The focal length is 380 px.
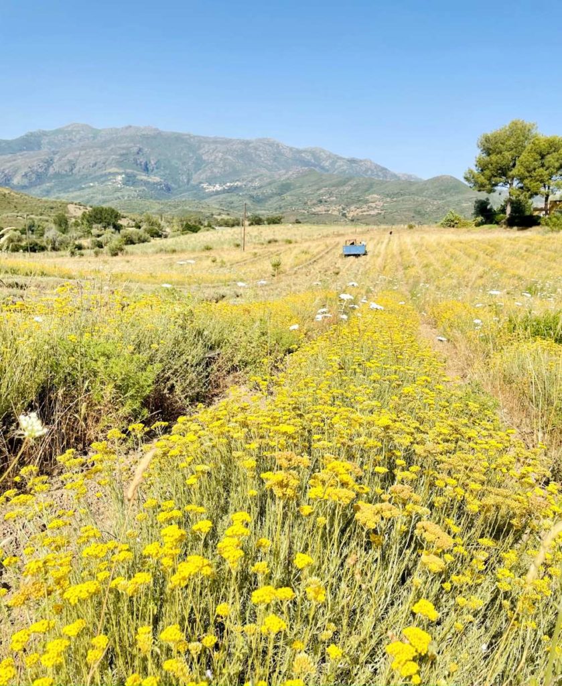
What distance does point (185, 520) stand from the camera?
2416 millimetres

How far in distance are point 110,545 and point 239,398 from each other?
2.32 meters

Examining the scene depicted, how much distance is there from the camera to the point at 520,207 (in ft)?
125

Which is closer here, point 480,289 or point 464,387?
point 464,387

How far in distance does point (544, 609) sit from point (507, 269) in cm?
1824

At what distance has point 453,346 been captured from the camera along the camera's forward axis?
857 cm

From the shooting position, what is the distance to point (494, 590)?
88.1 inches

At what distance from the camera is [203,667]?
1.62 metres

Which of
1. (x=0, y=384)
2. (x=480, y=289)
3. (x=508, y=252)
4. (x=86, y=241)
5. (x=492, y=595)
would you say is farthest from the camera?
(x=86, y=241)

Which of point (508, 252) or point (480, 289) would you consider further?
point (508, 252)

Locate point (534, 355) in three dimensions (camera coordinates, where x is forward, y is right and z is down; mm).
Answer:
(5883, 3869, 189)

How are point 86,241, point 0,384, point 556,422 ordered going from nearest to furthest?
point 0,384, point 556,422, point 86,241

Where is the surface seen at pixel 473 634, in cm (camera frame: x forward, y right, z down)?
(180, 90, 136)

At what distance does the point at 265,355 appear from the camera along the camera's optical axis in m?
6.77

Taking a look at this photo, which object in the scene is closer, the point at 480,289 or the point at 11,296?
the point at 11,296

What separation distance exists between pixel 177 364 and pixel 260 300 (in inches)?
261

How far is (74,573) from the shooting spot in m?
1.95

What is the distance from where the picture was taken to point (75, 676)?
1.51m

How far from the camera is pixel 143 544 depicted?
6.95ft

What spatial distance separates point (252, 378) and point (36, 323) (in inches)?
105

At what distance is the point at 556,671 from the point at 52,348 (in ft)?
15.9

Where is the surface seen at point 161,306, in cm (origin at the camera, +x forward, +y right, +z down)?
(671, -208, -64)

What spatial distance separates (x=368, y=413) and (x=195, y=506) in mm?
2013
